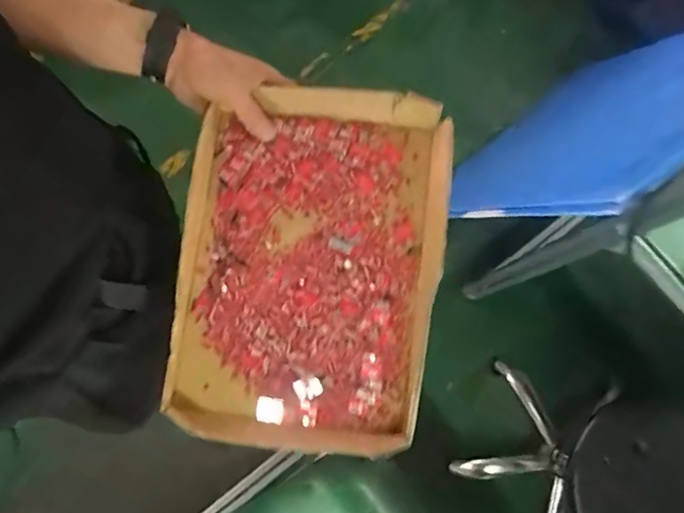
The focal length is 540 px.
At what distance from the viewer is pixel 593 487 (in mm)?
977

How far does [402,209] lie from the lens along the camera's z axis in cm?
53.2

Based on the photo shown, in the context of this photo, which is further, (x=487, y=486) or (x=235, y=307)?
(x=487, y=486)

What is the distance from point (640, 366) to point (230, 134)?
1.297m

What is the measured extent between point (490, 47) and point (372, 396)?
1.612 m

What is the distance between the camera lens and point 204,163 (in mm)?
521

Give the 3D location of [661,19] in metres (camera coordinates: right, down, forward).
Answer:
(0.932, -0.696, 1.634)

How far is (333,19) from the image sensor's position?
187.9cm

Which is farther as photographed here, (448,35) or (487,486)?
(448,35)

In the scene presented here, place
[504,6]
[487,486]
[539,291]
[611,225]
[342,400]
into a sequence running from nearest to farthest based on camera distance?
[342,400] → [611,225] → [487,486] → [539,291] → [504,6]

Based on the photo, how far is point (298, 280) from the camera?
522 mm

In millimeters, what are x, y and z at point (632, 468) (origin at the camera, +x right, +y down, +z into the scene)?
(496, 362, 951)

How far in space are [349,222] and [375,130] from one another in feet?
0.320

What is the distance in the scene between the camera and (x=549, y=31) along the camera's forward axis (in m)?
1.706

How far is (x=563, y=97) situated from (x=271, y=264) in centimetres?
116.9

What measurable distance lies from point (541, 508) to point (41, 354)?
4.310 ft

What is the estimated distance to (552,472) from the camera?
1297mm

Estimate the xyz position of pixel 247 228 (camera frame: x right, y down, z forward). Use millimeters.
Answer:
(-94, -27, 521)

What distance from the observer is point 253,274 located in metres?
0.516

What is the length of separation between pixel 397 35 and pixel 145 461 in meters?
1.593

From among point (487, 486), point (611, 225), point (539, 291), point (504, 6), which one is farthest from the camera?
point (504, 6)

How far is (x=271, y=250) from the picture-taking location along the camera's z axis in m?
0.523

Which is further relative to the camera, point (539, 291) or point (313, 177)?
point (539, 291)
